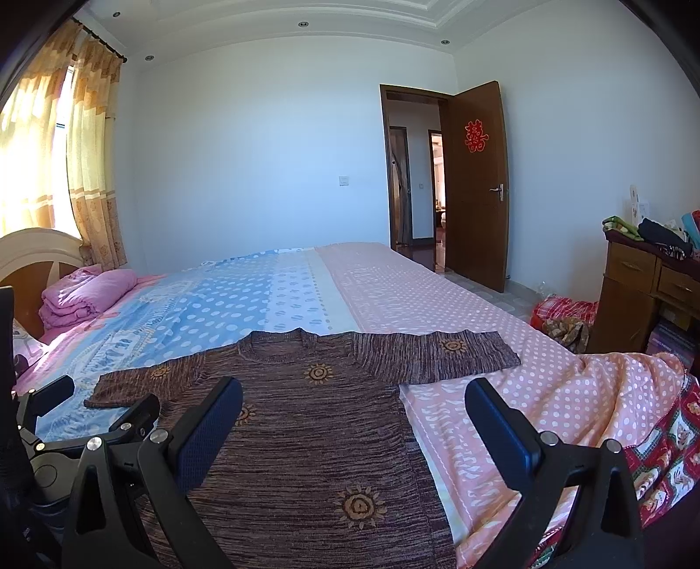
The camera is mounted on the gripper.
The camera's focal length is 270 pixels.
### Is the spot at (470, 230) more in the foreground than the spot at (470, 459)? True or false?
false

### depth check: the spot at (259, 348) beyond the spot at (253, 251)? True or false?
false

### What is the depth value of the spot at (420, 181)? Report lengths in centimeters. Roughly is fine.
411 cm or so.

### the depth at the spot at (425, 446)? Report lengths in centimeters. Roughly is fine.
31 cm or so.

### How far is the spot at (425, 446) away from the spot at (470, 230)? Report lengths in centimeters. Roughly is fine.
Just about 273 cm.

